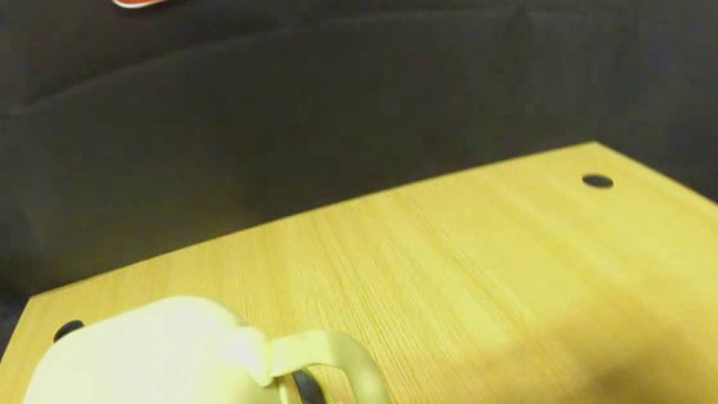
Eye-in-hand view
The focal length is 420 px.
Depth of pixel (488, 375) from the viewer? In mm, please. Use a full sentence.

The scene depth at pixel (488, 375) is 332 mm.

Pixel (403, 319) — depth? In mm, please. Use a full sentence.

The picture puts pixel (403, 319) at a depth of 413 mm.

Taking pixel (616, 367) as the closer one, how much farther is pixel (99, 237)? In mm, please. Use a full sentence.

The additional distance from the camera to pixel (99, 237), beyond pixel (616, 367), is 198 mm.

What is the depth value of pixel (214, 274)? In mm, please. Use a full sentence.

The range from the camera to pixel (214, 274) is 520 mm.

